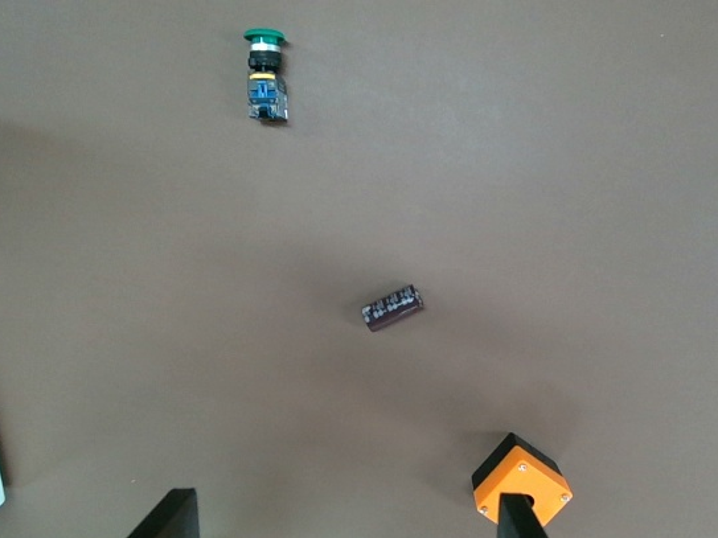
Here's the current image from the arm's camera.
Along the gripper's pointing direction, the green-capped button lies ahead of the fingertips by 34.3 centimeters.
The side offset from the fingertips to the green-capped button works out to 10.0 centimeters left.
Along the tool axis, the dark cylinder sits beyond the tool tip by 37.9 centimeters.
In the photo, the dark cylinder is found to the right of the gripper.
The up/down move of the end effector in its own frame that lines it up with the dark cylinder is 2.9 centimeters up.
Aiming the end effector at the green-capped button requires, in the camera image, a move up.
